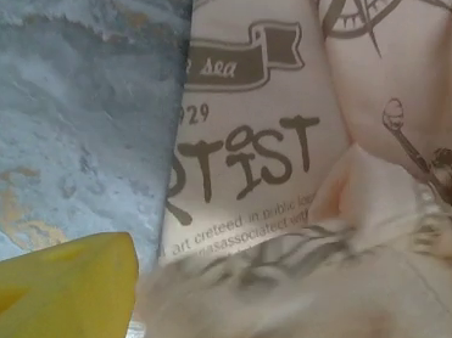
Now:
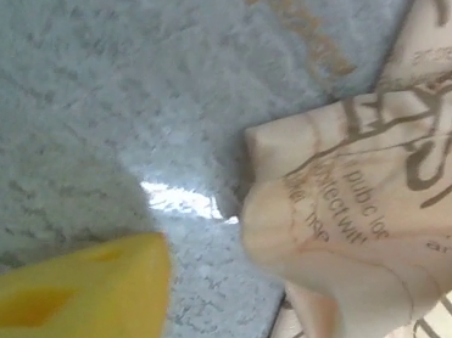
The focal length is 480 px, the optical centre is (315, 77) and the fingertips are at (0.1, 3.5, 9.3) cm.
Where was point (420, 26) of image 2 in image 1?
[170, 230]
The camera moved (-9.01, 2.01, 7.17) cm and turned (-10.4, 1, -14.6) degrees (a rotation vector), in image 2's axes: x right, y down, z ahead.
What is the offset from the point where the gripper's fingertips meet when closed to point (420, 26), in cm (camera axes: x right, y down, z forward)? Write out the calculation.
Same point in image 1: (170, 230)
Lens distortion: small
Without the rotation = (170, 230) rotated by (10.4, -1, 14.6) degrees = (144, 99)
Disparity in x = 144 - 420 = -276 px
Pixels from centre = 144 - 315 = -171 px
Depth = (focal length × move right - pixels from centre × move ahead) / disparity = (480 × (-9.01) - (-171) × 7.17) / (-276) = (-4324.8 - (-1226.07)) / (-276) = -3098.73 / (-276) = 11.2 cm
Right of the camera = (x - centre x) × depth / focal length = (420 - 315) × 11.2 / 480 = 2.5 cm
Down from the camera = (y - centre y) × depth / focal length = (26 - 77) × 11.2 / 480 = -1.2 cm
Offset = (right, down, depth) - fingertips = (2.5, -1.2, 11.2) - (0.1, 3.5, 9.3) = (2.4, -4.7, 1.9) cm
Would the fingertips close on that exact spot? no
